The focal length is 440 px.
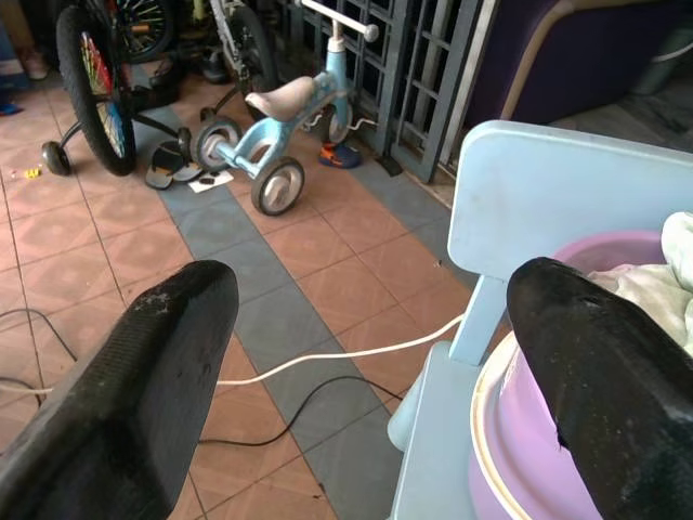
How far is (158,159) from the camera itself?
132.0 cm

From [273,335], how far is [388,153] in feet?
2.438

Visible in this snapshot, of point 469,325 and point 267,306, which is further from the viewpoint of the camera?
point 267,306

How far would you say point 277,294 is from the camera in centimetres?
107.9

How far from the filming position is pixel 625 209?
1.428 ft

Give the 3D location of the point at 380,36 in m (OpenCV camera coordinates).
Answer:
(0.091, -0.664, 1.295)

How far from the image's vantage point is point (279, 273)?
3.671 ft

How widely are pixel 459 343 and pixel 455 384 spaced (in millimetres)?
56

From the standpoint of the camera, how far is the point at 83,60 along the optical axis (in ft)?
3.525

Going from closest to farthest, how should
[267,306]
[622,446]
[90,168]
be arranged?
[622,446] < [267,306] < [90,168]

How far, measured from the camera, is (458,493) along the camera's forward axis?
51.5 centimetres

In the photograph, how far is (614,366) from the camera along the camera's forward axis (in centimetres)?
6.6

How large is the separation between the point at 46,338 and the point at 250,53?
0.993m

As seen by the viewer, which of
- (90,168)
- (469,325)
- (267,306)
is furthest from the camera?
(90,168)

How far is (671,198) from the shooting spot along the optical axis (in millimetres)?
419

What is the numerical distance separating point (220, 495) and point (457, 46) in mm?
1146

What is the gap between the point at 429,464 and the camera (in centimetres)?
53.8

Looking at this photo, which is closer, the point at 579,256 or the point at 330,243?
the point at 579,256

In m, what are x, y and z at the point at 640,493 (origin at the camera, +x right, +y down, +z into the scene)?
(0.042, 0.034, 0.063)

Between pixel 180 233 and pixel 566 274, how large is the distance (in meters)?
1.212

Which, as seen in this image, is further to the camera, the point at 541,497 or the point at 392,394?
the point at 392,394

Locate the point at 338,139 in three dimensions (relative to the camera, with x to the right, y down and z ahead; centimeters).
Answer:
(-3.8, -39.6, 144.1)

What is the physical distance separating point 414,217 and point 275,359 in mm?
587
